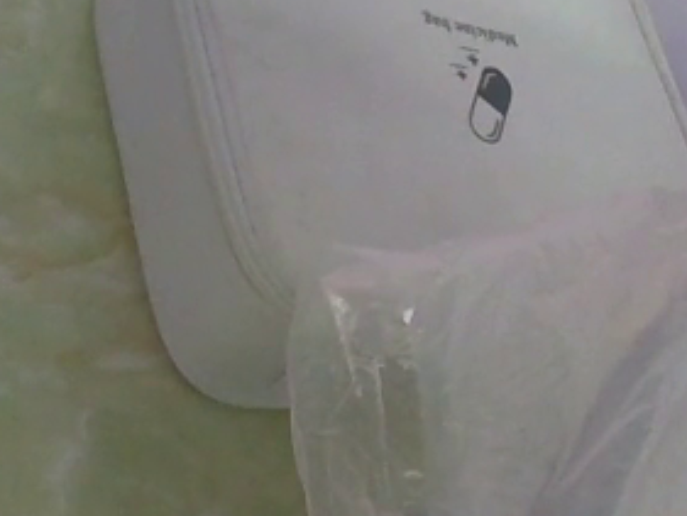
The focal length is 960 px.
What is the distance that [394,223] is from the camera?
352 millimetres

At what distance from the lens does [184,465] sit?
0.367m

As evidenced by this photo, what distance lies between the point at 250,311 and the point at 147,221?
0.080 metres

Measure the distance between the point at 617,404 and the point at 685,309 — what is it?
0.014 m

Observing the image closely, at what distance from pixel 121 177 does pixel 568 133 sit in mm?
192

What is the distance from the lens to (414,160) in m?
0.371

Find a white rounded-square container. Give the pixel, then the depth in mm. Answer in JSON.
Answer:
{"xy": [380, 67], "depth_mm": 385}

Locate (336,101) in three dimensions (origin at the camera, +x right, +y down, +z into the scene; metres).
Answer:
(-0.002, -0.056, 0.366)

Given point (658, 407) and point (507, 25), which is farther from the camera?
point (507, 25)

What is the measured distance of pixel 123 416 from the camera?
366mm

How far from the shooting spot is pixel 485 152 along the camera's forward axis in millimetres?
393

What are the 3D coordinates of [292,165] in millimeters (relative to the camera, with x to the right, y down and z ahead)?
(-17, -31, 343)

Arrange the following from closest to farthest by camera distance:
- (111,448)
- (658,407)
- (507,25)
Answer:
(658,407) < (111,448) < (507,25)

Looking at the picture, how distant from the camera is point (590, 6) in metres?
0.476

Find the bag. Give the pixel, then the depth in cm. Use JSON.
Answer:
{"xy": [649, 438], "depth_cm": 8.7}

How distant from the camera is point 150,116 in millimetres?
382

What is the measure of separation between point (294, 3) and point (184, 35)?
47 millimetres

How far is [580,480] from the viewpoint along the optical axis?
0.089 m
